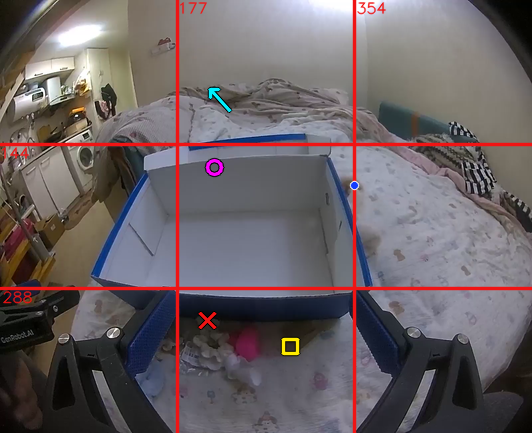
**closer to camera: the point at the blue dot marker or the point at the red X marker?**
The point at the red X marker.

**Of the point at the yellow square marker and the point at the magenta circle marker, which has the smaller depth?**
The point at the yellow square marker.

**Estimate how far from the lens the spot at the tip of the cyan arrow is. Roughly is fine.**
Approx. 51 inches.

